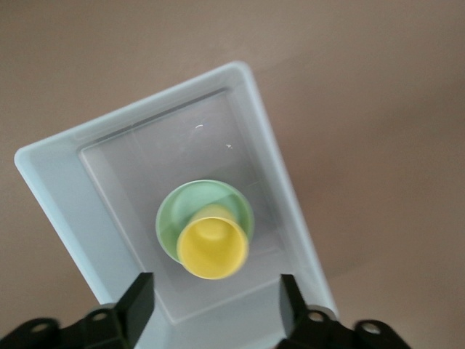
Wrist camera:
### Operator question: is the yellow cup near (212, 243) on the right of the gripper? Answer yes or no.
no

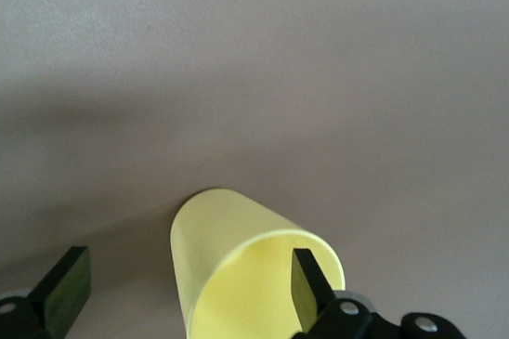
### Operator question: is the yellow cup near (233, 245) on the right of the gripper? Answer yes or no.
yes

